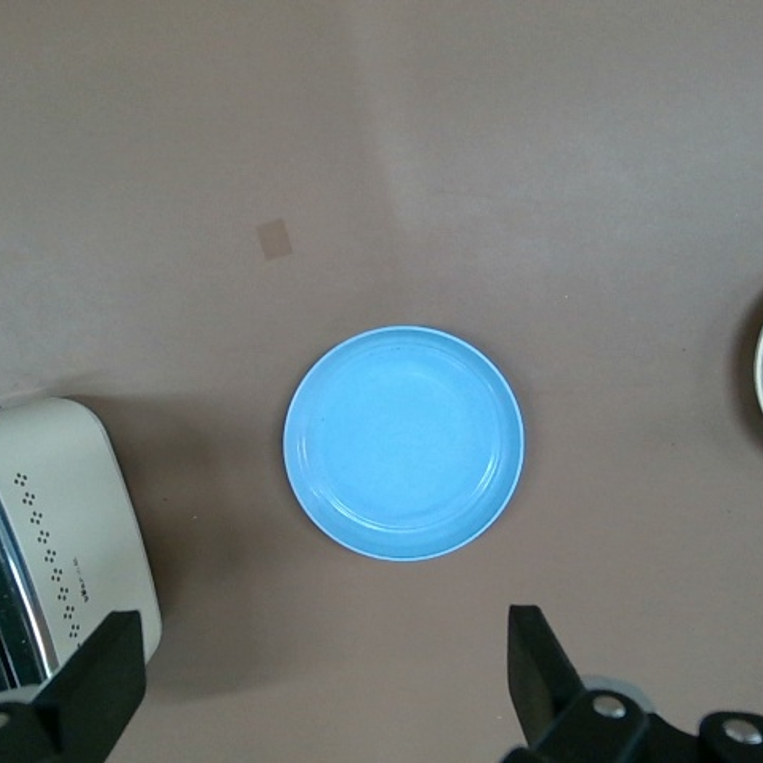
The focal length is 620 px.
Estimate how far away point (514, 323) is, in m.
0.520
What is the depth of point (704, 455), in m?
0.535
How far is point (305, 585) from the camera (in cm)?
54.9
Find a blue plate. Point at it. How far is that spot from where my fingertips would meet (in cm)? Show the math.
Where the fingertips would meet: at (330, 620), depth ~ 16.4 cm
Blue plate: at (404, 425), depth ~ 52.3 cm
Forward = object depth - fingertip depth = 52.3 - 16.4 = 35.9 cm
Right of the fingertips ~ 4.0 cm
Down from the fingertips ~ -3.1 cm
Straight-line distance = sqrt(forward**2 + right**2 + down**2) = sqrt(35.9**2 + 4.0**2 + (-3.1)**2) = 36.3 cm
